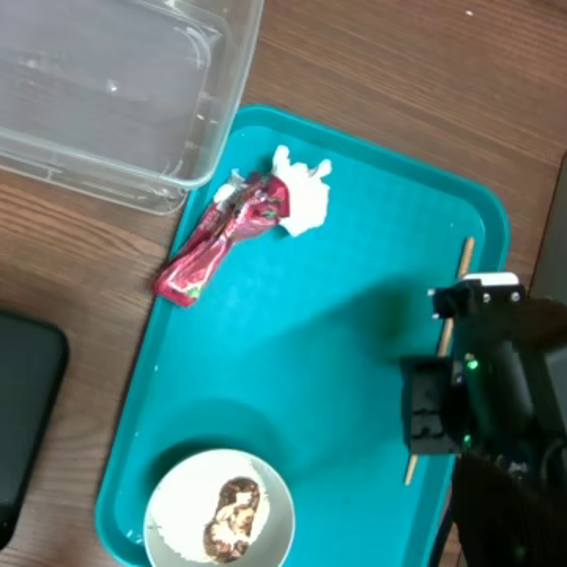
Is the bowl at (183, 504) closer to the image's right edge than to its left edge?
No.
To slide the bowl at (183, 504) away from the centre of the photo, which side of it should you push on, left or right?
Right.
